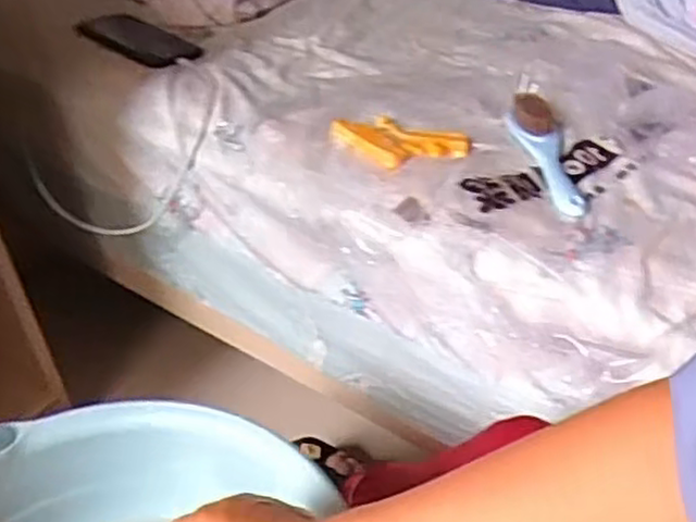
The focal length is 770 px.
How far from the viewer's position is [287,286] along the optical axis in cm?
89.4

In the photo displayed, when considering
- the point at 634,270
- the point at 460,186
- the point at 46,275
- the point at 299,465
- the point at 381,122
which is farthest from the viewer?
the point at 46,275

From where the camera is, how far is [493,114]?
2.908 feet

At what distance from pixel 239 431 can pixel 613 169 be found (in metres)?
0.458

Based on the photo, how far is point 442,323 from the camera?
77.9cm

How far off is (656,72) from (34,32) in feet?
2.449

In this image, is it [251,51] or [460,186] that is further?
[251,51]

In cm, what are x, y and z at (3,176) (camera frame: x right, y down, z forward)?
(-45.6, -11.4, 108.4)

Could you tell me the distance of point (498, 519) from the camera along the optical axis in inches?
13.21

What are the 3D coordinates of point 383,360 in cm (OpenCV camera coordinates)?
(4.1, 11.2, 87.0)

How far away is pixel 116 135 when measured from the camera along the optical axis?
93.3cm

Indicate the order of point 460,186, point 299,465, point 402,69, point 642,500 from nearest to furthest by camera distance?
point 642,500, point 299,465, point 460,186, point 402,69

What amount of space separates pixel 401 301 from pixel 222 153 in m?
0.255

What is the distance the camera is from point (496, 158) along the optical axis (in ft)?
2.656

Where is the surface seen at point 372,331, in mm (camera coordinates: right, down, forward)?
(28, 77, 857)

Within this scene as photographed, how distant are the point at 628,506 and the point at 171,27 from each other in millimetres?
950

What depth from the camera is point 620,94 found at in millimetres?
877

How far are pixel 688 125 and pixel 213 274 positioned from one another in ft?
1.910

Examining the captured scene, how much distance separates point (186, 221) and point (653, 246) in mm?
537

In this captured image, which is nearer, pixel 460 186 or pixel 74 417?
pixel 74 417

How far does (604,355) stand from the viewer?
24.85 inches

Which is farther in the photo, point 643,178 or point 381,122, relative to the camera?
point 381,122

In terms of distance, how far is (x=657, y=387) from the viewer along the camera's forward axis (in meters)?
0.318
